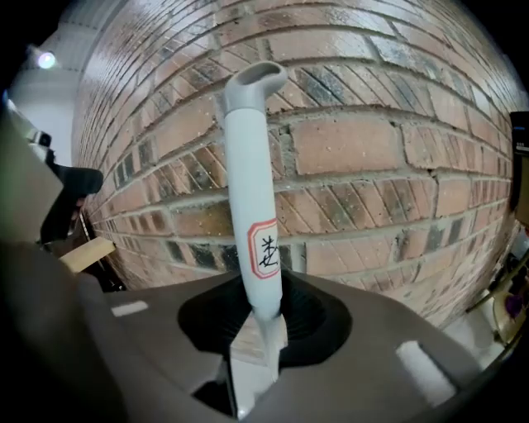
(1) the red-edged label how wide
Tell me briefly.
Solution: The estimated width of the red-edged label is 0.7 inches.
(2) Could you estimate how far the red-edged label is from the camera? Tell me briefly.
Solution: The depth of the red-edged label is 2.6 inches.
